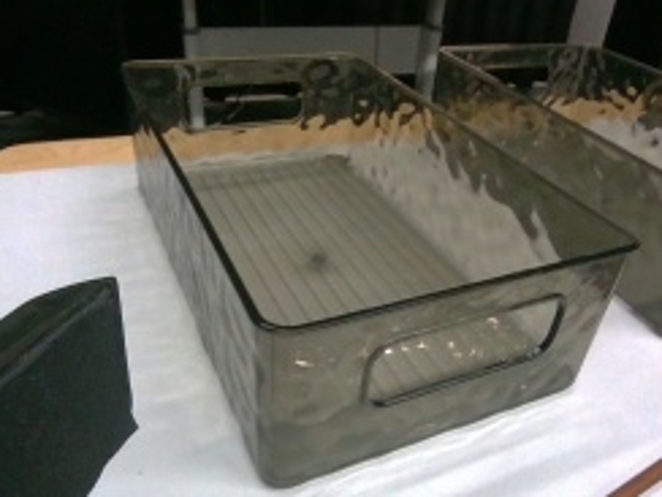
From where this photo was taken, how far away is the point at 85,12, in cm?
152.6 cm.
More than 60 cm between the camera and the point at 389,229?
No.
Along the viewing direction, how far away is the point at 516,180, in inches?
11.2 in.
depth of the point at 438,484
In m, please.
0.215 m.
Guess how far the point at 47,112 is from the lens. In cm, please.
174.3 cm.
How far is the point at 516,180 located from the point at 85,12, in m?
1.531 m.
